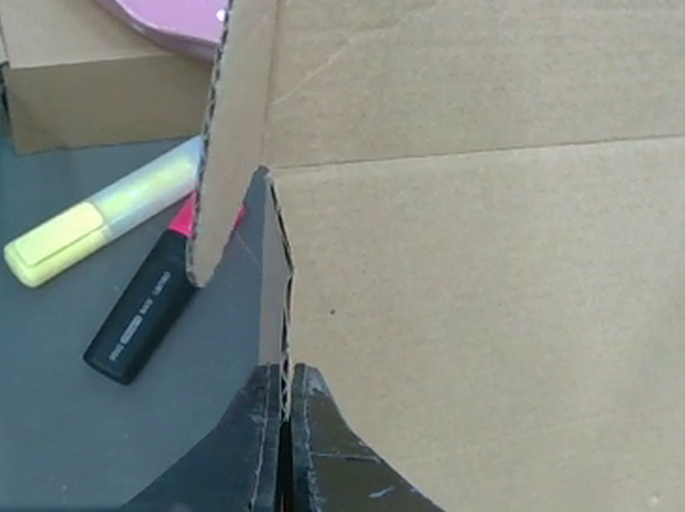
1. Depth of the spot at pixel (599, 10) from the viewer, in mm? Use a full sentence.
The distance between the lens and the spot at pixel (599, 10) is 173 mm.
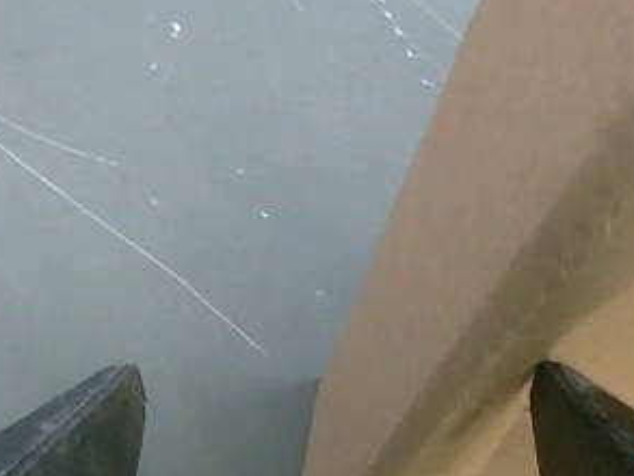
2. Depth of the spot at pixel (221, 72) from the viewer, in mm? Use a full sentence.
The distance between the lens and the spot at pixel (221, 72) is 275 mm.
